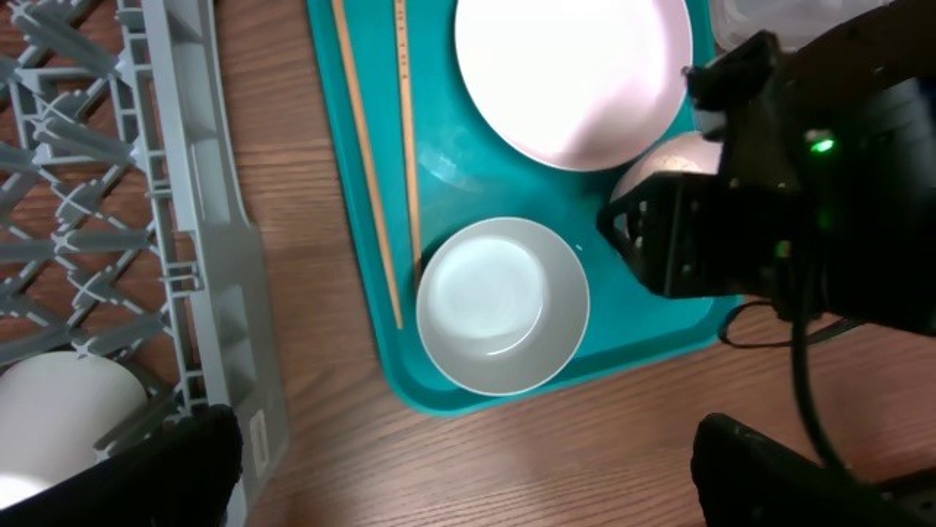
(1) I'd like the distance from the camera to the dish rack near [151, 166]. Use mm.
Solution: It's 293mm away.
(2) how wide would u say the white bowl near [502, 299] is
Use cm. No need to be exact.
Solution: Approximately 12cm.
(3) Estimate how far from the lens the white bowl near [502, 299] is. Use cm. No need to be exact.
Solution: It's 36cm away.
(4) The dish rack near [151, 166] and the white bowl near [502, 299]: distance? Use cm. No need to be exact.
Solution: Somewhere around 25cm.
